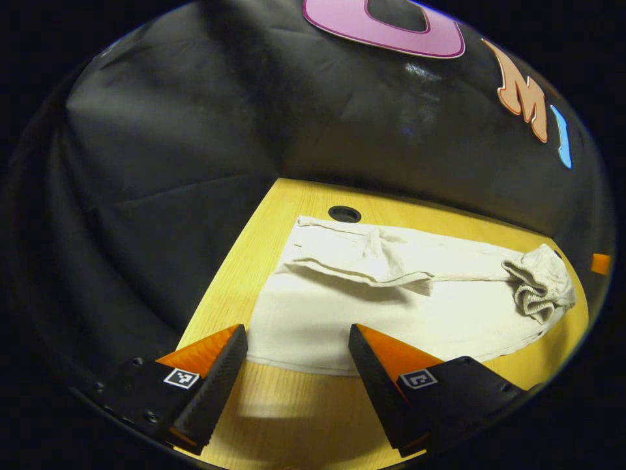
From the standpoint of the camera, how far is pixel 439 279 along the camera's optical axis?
0.211m

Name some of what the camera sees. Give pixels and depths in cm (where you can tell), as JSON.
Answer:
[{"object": "yellow table", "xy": [289, 418]}, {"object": "elastic waist", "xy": [540, 284]}, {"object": "cuffs", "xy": [334, 245], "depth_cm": 25.4}]

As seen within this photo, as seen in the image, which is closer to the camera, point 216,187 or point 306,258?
point 306,258

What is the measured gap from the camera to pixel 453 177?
0.346m

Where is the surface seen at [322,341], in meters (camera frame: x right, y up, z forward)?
(0.009, -0.095, 0.145)

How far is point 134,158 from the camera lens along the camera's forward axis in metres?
0.242

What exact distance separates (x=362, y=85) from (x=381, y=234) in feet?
0.882

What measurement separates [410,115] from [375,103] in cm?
6.3

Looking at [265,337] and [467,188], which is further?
[467,188]

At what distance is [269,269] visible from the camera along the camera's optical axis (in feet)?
0.703

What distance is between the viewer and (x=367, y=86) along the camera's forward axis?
0.244 meters

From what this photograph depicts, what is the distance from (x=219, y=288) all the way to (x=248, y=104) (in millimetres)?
345

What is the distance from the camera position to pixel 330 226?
0.288m

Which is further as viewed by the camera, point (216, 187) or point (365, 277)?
point (216, 187)

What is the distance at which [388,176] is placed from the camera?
383mm

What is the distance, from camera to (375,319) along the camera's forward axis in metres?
0.166

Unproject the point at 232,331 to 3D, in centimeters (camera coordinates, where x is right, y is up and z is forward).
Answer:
(-5.5, -7.6, 12.2)

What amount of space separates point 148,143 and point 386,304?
0.442 m
